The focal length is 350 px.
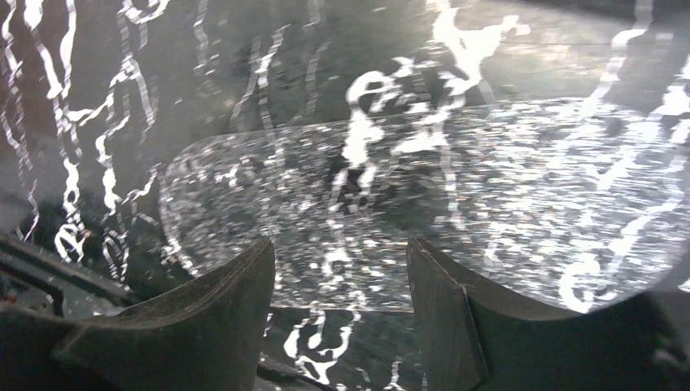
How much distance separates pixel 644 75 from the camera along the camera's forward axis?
15.1cm

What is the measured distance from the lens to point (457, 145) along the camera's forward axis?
0.180m

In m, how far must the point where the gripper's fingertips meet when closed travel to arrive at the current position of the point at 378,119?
0.074

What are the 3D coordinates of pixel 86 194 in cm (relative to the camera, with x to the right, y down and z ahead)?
(-19.1, -0.4, 25.8)

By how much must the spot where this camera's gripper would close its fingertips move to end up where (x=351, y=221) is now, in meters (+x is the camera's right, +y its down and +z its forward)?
(0.012, -0.005, 0.060)

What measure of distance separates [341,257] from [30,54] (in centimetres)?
24.2

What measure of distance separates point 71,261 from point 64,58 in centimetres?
16.2

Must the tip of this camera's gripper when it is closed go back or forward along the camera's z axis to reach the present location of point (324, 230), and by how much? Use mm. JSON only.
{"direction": "forward", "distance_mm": 67}

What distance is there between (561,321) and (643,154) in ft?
0.539

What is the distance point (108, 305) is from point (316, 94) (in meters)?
0.259

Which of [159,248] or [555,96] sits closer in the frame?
[555,96]

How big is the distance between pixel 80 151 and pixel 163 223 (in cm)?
7.8

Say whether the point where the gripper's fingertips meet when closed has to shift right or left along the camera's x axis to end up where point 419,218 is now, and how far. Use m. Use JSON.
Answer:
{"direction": "right", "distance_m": 0.049}

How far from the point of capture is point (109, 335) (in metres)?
0.045

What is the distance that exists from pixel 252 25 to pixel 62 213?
216 mm

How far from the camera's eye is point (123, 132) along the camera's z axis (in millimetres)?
231

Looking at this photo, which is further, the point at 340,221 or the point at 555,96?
the point at 340,221

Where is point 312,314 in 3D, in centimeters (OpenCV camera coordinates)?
(-2.2, 7.8, 24.0)

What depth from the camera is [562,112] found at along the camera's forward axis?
0.163m

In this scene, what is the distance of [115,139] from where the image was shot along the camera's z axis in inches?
9.21

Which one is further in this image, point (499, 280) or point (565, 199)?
point (499, 280)

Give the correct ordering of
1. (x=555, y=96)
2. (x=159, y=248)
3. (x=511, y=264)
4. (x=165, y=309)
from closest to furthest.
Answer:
(x=165, y=309) < (x=555, y=96) < (x=511, y=264) < (x=159, y=248)

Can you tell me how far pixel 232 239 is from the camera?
23.7 centimetres

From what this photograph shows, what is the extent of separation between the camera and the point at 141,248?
0.261m

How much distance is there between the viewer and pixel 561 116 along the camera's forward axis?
164mm

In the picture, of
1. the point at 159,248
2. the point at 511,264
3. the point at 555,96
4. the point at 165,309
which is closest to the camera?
the point at 165,309

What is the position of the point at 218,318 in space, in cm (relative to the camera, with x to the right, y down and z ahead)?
(-3.0, 2.8, 8.3)
